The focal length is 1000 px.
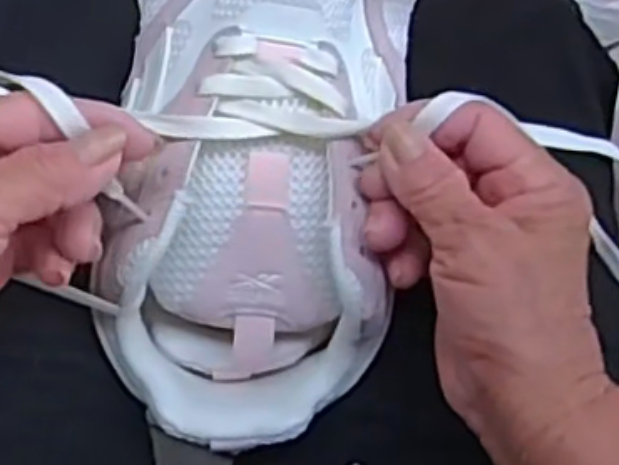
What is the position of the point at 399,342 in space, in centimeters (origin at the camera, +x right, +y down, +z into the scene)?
(3.6, 4.4, 40.4)

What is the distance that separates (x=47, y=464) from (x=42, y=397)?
0.083ft

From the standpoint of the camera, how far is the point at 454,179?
34.7cm

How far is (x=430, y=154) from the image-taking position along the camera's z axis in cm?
35.2

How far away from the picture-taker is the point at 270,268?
37.9 cm

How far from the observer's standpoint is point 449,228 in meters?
0.334

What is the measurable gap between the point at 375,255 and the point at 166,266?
0.262 feet

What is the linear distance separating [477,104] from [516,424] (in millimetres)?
110

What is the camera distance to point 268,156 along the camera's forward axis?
0.370 m

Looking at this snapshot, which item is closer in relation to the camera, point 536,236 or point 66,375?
point 536,236

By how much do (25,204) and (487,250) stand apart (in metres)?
0.146

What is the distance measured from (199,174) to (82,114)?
0.062 meters

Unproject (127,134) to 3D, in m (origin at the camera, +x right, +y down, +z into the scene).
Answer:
(-0.059, -0.032, 0.322)

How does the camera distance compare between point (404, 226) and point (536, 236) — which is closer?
point (536, 236)

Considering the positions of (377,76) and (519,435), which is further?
(377,76)

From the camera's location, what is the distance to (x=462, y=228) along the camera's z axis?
1.081 feet

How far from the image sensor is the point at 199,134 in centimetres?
36.0

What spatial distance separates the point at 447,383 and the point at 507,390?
3.5cm

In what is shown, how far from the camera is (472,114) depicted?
13.91 inches

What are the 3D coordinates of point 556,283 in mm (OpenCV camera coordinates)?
(80, 16, 327)

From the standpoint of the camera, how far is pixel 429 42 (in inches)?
16.66
